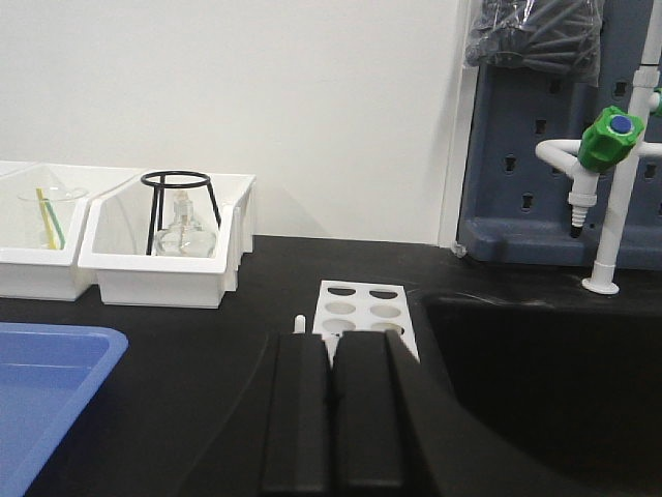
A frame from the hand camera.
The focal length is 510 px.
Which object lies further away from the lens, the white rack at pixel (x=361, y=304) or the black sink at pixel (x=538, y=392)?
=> black sink
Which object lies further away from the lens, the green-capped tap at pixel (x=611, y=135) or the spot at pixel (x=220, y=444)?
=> green-capped tap at pixel (x=611, y=135)
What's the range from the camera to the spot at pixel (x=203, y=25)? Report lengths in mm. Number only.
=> 739
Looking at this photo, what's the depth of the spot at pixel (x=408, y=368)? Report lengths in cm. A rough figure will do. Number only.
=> 10
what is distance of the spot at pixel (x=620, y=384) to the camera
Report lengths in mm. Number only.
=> 651
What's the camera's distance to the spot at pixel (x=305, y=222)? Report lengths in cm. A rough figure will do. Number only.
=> 83
